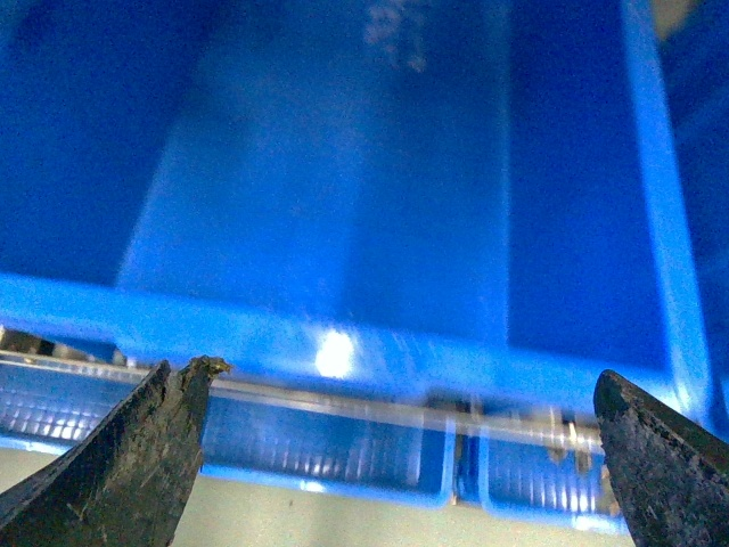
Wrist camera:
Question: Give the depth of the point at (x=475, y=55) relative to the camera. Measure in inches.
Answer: Close to 19.4 inches.

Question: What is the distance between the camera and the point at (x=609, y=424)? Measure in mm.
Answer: The point at (x=609, y=424) sits about 92 millimetres away.

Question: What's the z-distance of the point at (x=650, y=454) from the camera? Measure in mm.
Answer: It's 81 millimetres away.

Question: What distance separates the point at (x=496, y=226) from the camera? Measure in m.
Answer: Maybe 0.408 metres.

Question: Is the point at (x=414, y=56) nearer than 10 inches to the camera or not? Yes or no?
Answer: No.

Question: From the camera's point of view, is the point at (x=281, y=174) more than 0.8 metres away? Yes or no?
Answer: No.

